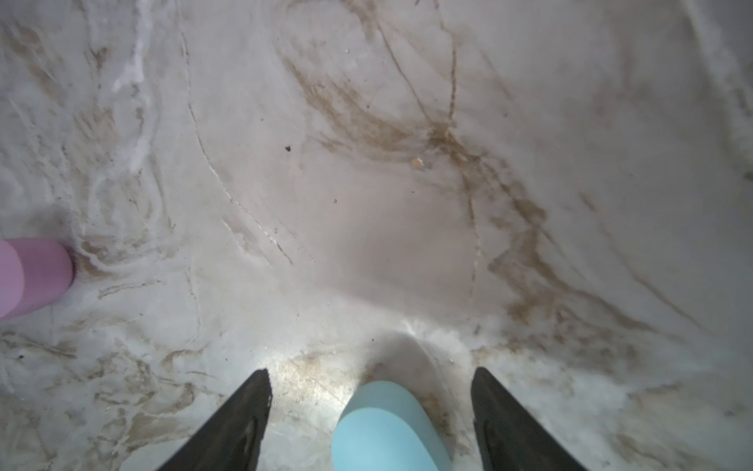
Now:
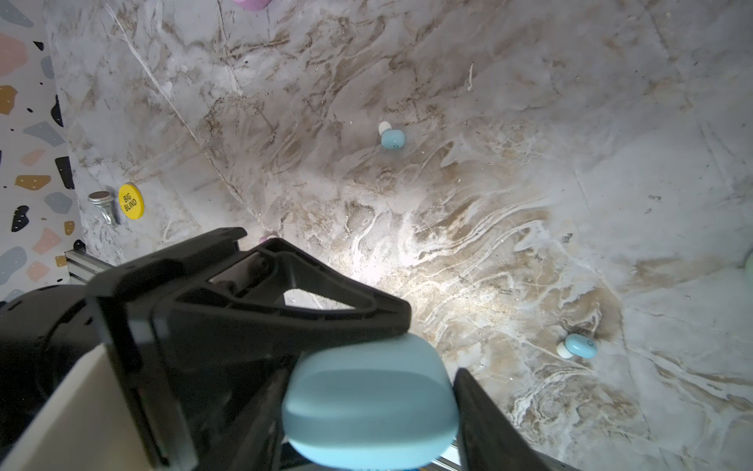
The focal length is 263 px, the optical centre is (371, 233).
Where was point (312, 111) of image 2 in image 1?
[99, 458]
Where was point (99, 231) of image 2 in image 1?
out of view
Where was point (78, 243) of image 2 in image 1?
out of view
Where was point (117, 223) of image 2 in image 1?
out of view
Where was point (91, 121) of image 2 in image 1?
out of view
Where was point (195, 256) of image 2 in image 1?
moved
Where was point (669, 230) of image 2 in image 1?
out of view
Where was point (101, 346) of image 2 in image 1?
out of view
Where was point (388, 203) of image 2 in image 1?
out of view
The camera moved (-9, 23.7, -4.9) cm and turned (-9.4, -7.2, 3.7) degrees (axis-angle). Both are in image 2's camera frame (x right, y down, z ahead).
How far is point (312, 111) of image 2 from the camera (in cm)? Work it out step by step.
In image 1: (99, 458)
Lens distortion: small, but non-square pixels can throw off triangulation
Estimated depth ≈ 26.9 cm
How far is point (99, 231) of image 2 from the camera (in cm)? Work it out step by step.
In image 1: out of view, so can't triangulate
Estimated depth ≈ 46.0 cm
